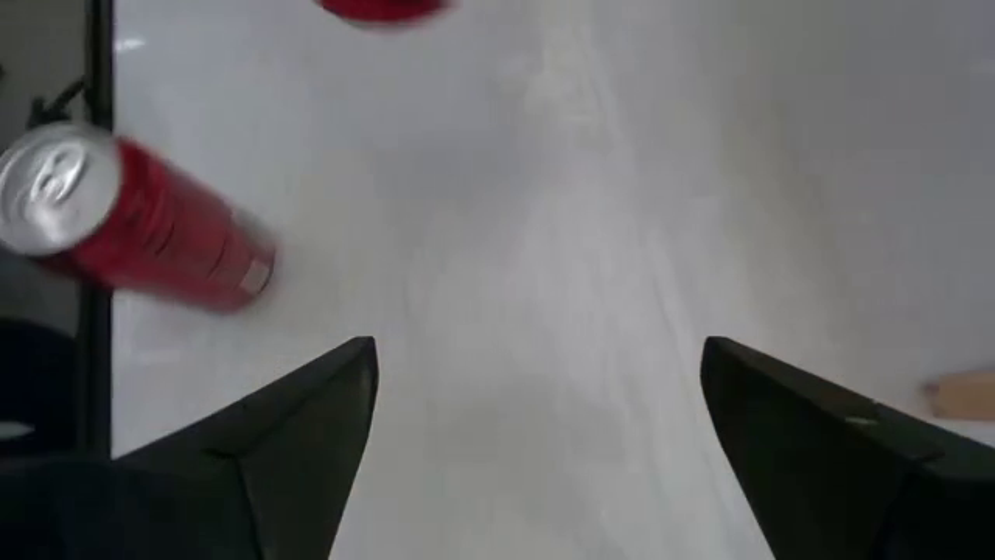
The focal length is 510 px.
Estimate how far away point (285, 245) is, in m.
0.32
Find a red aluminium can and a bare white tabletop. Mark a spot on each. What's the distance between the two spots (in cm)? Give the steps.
Red aluminium can: pixel (142, 226), depth ~ 20.5 cm
Bare white tabletop: pixel (622, 204), depth ~ 31.3 cm
Gap across the image ~ 22.4 cm
Depth gap = 31.3 - 20.5 = 10.8 cm
Straight-line distance = sqrt(gap across the image**2 + depth gap**2) = sqrt(22.4**2 + 10.8**2) = 24.9 cm
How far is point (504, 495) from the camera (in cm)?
28.0
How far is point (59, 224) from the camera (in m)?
0.19
